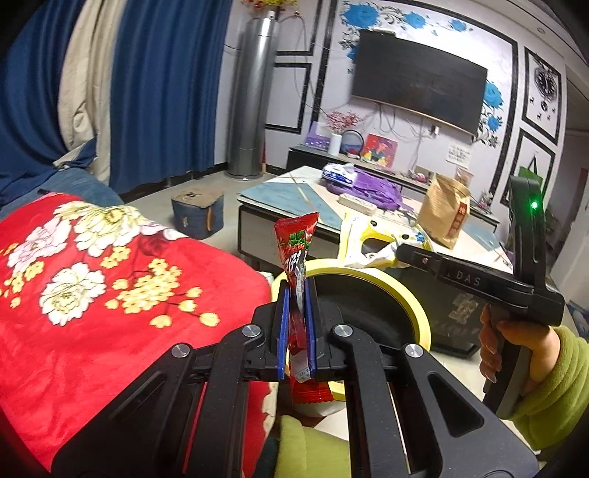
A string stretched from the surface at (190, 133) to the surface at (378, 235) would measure 84 inches.
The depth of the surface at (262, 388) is 7 inches.
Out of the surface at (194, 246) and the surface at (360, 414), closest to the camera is the surface at (360, 414).
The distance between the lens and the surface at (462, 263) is 5 inches.
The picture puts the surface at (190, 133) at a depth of 72 inches.
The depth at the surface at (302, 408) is 13 inches.
